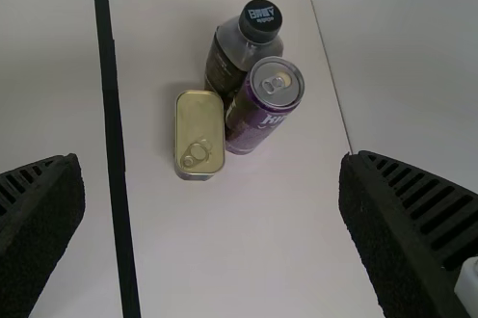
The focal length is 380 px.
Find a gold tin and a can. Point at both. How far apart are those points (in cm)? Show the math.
Gold tin: pixel (200, 125), depth ≈ 43.5 cm
Can: pixel (271, 92), depth ≈ 35.1 cm
Difference in the image plane ≈ 7.9 cm
Depth difference = 43.5 − 35.1 = 8.4 cm
Straight-line distance = √(difference in the image plane² + depth difference²) = √(7.9² + 8.4²) = 11.5 cm
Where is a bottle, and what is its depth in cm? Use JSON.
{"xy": [248, 39], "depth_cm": 36.9}
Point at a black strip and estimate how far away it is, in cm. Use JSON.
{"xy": [132, 315], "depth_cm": 39.9}
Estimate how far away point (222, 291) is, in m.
0.429
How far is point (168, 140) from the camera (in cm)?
46.9
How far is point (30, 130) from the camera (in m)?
0.434
